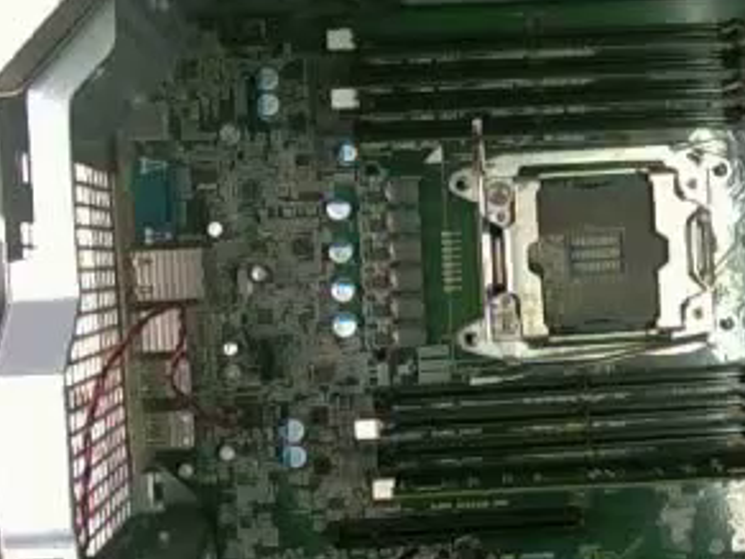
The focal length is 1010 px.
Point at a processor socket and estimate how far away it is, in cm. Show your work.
Location: (600, 243)
Edges: (484, 257), (726, 245)
Apparent size = sqrt((726 - 484)^2 + (257 - 245)^2) = 242 px
Actual size ≈ 8.8 cm
Depth = focal length * actual size / apparent size = 1010 * 8.8 / 242 = 36.7 cm
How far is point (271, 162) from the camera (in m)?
0.36
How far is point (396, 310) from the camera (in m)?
0.36
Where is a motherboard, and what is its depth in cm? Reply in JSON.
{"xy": [557, 315], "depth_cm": 36.2}
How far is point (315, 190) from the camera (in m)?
0.36
